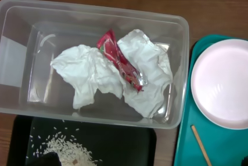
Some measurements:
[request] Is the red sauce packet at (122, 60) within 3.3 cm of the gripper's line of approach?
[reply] No.
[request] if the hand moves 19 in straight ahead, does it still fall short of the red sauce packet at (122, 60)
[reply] No.
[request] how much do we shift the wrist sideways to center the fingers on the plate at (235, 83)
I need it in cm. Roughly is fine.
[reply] 18 cm right.
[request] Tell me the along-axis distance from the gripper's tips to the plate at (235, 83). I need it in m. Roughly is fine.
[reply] 0.31 m.
